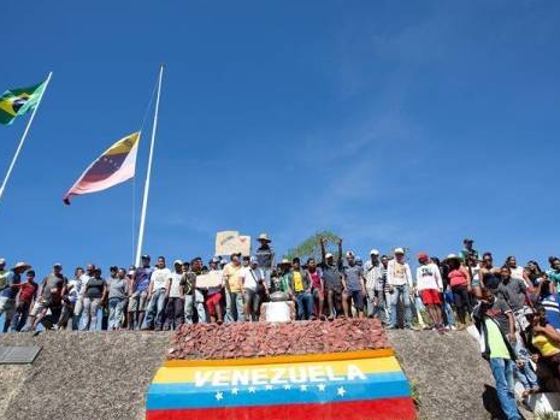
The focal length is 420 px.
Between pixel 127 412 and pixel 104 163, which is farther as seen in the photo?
pixel 104 163

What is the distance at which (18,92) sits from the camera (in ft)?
55.7

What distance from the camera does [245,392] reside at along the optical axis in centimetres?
764

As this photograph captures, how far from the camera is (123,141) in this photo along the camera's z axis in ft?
52.1

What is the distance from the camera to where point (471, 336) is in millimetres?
9482

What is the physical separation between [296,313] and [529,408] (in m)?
5.82

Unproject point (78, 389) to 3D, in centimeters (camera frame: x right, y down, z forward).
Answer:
(-399, 358, 849)

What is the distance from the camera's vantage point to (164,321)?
11502 mm

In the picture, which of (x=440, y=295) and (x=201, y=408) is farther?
(x=440, y=295)

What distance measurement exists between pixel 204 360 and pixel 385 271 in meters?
5.27

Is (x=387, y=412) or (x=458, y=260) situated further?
(x=458, y=260)

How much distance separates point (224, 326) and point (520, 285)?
7.01 meters

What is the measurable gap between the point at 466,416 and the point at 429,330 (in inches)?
106

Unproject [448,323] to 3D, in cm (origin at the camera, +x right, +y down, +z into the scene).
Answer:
(450, 303, 1092)

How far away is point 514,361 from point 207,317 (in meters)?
7.43

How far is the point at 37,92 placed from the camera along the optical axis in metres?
17.3

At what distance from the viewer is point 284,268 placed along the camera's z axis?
11.8m

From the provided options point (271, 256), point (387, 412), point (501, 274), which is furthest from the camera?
point (271, 256)

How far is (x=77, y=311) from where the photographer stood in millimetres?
11795

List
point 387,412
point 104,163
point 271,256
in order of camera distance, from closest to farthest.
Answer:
1. point 387,412
2. point 271,256
3. point 104,163

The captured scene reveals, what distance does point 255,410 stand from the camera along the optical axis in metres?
7.41

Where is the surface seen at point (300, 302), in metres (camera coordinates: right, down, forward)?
(0.56, 2.48, 11.10)

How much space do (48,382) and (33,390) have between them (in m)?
0.30
